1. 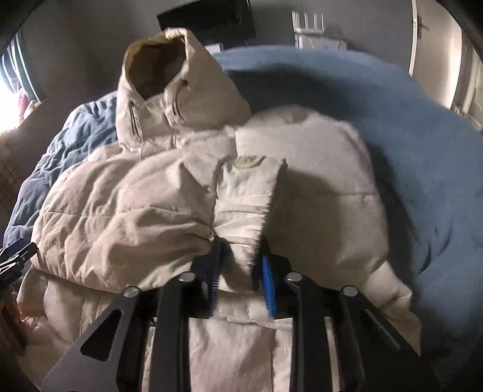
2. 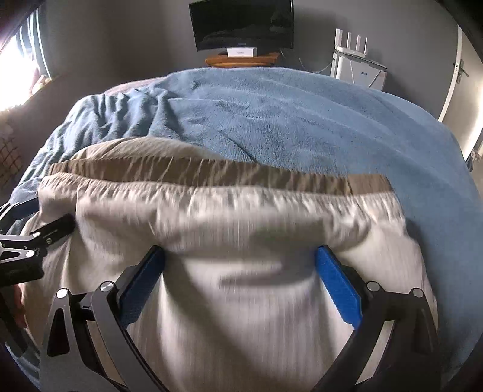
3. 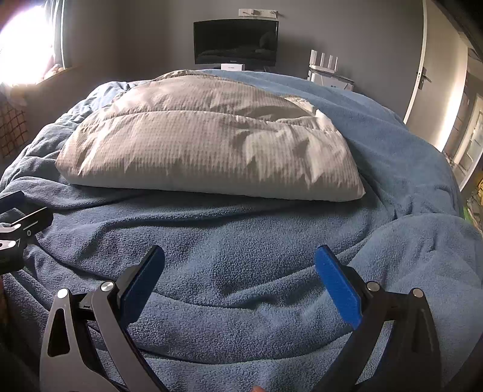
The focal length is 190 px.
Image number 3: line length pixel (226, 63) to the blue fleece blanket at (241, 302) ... 1541 millimeters
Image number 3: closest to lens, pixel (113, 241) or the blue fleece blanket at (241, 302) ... The blue fleece blanket at (241, 302)
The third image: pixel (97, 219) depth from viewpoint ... 204 millimeters
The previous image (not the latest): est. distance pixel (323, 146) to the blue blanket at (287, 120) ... 83 millimeters
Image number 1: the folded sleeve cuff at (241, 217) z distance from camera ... 118 millimeters
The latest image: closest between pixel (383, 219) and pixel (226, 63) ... Pixel (383, 219)
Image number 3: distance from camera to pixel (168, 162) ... 234 millimeters
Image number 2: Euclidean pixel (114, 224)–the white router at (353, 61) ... 1329 millimeters
